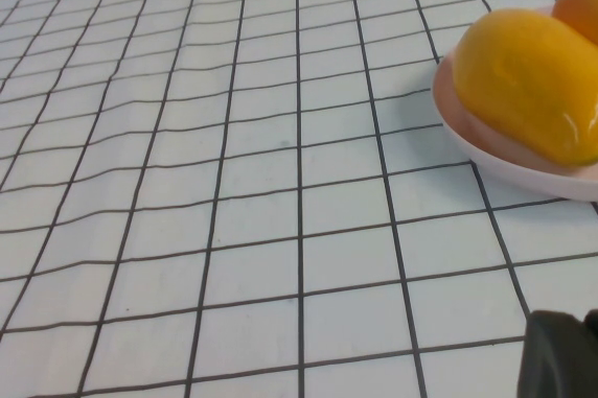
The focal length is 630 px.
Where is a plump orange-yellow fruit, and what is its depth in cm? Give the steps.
Pixel: (528, 75)
Endpoints: (513, 138), (577, 34)
Size in the image = sqrt((577 - 513)^2 + (138 - 34)^2) = 122 px
Real size: about 6.0 cm
Distance = focal length * real size / size in the image = 630 * 6.0 / 122 = 31.0 cm
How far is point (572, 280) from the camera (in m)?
0.272
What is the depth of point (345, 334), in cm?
26.9
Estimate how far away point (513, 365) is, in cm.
24.6
